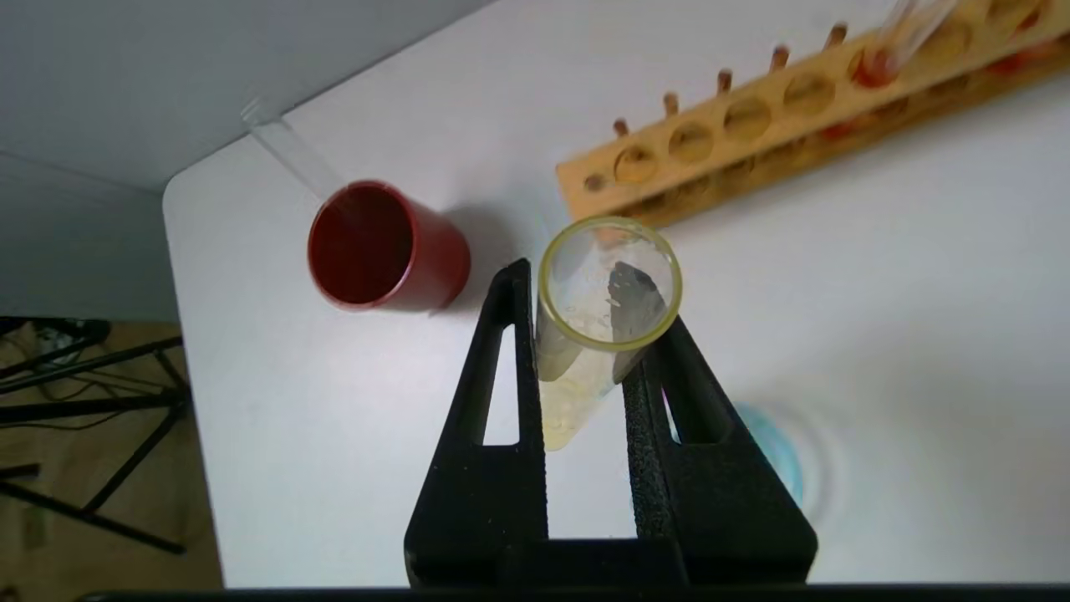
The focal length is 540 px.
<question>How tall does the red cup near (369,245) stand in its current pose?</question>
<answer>93 mm.</answer>
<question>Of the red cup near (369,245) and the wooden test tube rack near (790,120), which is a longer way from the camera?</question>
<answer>The red cup.</answer>
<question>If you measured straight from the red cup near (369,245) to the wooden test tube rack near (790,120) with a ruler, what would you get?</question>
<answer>278 mm.</answer>
